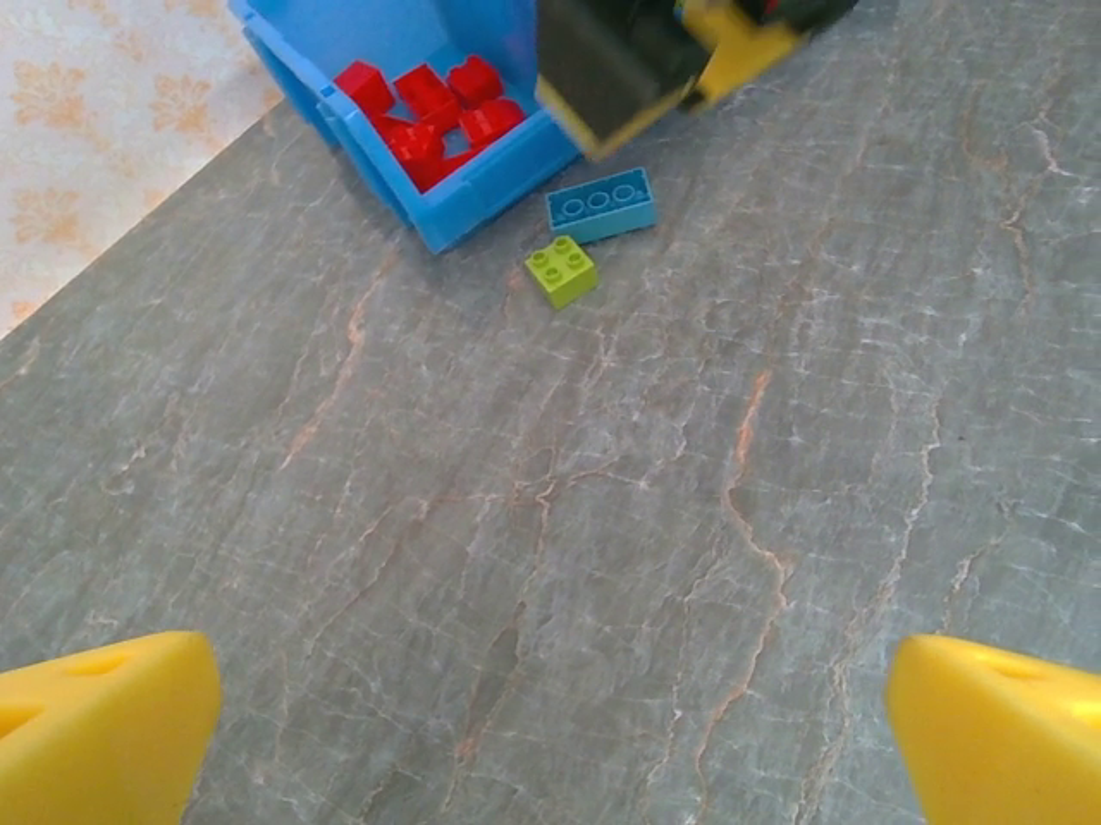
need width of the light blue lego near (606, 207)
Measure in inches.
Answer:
About 1.4 in
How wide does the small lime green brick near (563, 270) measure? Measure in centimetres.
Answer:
About 3.2 cm
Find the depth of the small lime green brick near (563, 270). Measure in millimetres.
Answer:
About 401 mm
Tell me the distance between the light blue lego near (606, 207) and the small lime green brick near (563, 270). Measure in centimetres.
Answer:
About 5.1 cm
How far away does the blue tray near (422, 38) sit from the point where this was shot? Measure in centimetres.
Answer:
About 55.8 cm
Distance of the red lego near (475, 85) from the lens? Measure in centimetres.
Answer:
About 50.5 cm
